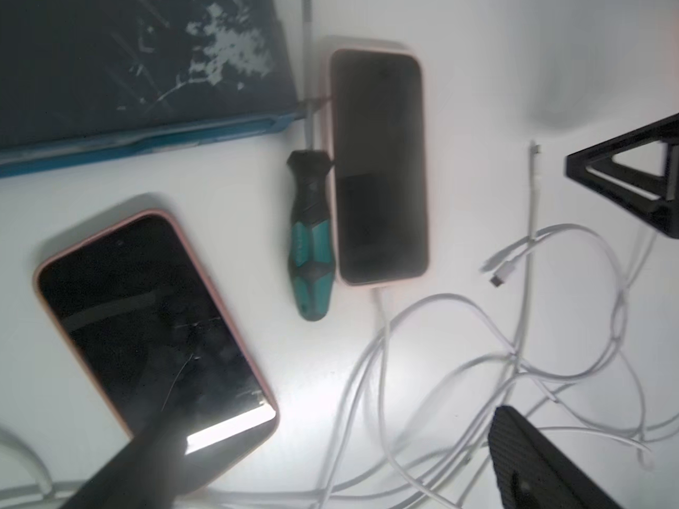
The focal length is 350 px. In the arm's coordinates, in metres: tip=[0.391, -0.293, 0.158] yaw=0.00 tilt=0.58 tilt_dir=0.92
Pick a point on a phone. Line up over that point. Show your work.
Phone: at (129, 296)
Spot straight below the gripper: (256, 303)
Gap right in the picture ≈ -0.071 m
Gap up in the picture ≈ 0.012 m
Picture right, in the arm's axes = (cos(yaw), sin(yaw)) = (cos(0.00), sin(0.00)) = (1.000, 0.000)
Picture up, in the arm's axes = (-sin(yaw), cos(yaw)) = (0.000, 1.000)
Move = gap right × picture right + gap up × picture up = -0.071 × (1.000, 0.000) + 0.012 × (0.000, 1.000) = (-0.071, 0.012) m
Goal = tip + move = (0.391, -0.293) + (-0.071, 0.012) = (0.320, -0.281) m
Length of the move = √((-0.071)² + 0.012²) = 0.072 m
Already lined up (within 0.02 m)? 0.072 ≥ 0.02, so no
